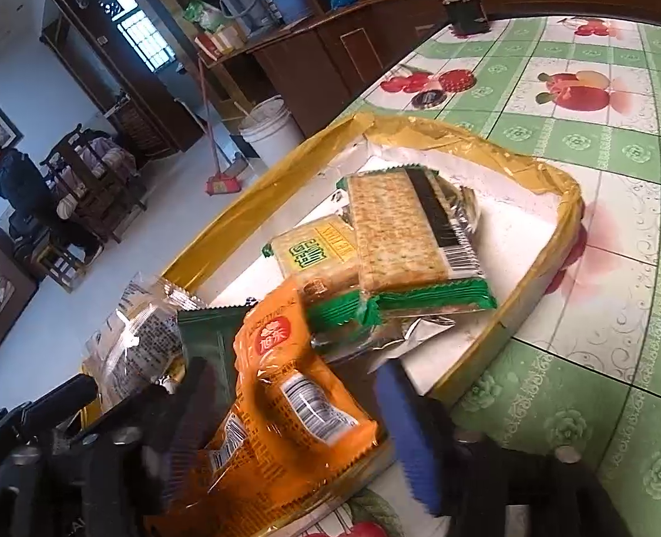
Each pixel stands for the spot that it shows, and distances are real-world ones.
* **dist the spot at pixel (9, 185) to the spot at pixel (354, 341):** 126.0 in
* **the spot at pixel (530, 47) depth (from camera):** 12.5 in
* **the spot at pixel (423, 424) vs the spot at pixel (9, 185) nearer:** the spot at pixel (423, 424)
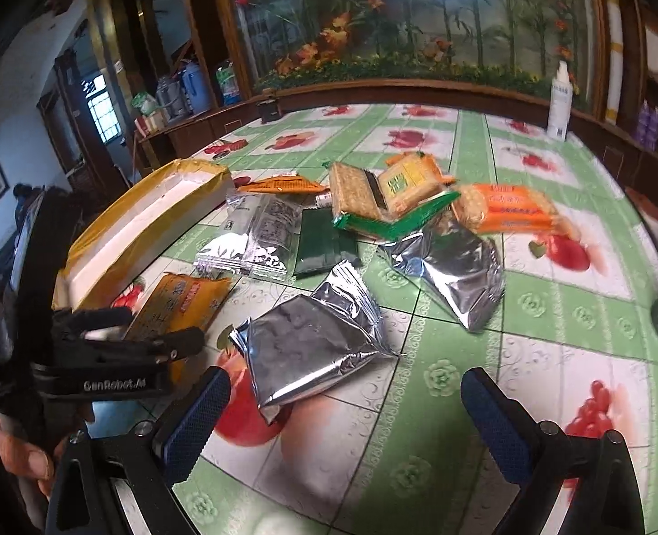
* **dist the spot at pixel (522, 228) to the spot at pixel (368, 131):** 12.8 in
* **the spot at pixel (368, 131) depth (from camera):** 17.1 in
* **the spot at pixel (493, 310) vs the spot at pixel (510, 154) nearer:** the spot at pixel (493, 310)
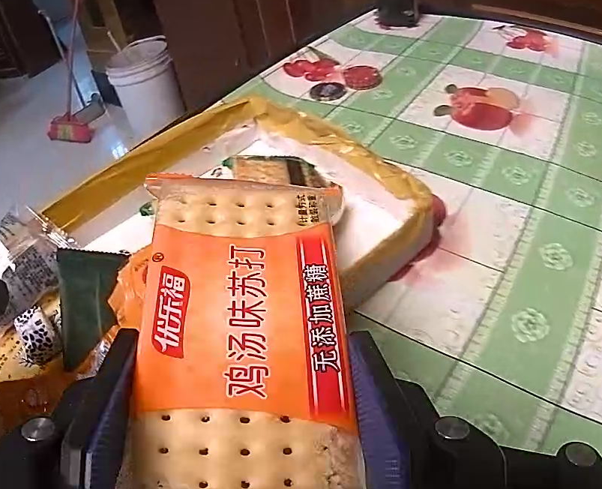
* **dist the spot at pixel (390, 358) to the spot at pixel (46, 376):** 6.9 in
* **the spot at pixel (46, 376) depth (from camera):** 7.9 in
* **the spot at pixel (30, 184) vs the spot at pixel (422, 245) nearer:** the spot at pixel (422, 245)
